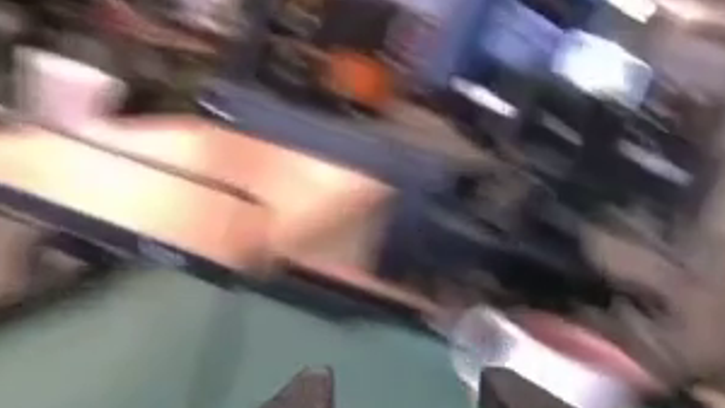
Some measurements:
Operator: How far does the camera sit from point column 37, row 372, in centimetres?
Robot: Maybe 49.4 cm.
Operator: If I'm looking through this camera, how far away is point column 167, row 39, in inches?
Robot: 162.1 in or so.
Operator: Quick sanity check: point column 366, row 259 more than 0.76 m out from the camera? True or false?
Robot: True
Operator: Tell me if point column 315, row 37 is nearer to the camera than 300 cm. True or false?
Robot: True
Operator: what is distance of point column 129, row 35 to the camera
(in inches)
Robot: Point column 129, row 35 sits about 162.2 in away.
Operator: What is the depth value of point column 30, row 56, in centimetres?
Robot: It's roughly 413.8 cm from the lens.
